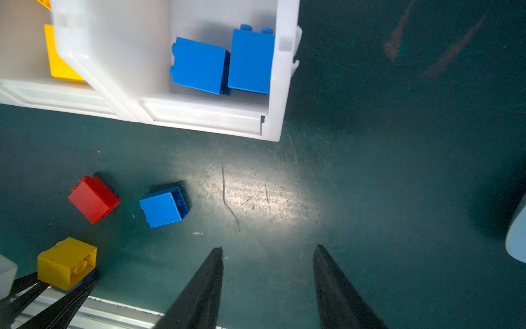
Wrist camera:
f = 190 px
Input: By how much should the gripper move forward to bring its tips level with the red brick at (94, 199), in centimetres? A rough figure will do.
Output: 10 centimetres forward.
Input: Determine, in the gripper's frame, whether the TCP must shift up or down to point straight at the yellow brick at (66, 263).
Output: To aim directly at the yellow brick at (66, 263), the end effector must shift, in its own frame, down.
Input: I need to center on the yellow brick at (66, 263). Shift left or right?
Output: For the yellow brick at (66, 263), it's left.
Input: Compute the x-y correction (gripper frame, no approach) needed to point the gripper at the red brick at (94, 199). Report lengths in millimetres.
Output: Aligning the claw with the red brick at (94, 199) in the end effector's frame takes 180 millimetres to the left and 44 millimetres down.
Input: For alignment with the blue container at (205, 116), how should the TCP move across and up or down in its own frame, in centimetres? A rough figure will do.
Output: Go 4 centimetres to the left and 5 centimetres up.
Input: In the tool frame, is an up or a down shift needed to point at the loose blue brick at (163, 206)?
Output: Move down.
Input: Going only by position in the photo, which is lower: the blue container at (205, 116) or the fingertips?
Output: In the photo, the fingertips appear lower than the blue container at (205, 116).
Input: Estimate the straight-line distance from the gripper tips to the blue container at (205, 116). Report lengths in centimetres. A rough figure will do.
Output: About 10 centimetres straight-line.
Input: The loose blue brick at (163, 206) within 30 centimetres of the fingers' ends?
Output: Yes
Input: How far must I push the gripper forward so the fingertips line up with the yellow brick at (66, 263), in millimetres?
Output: 72 millimetres along the approach axis.
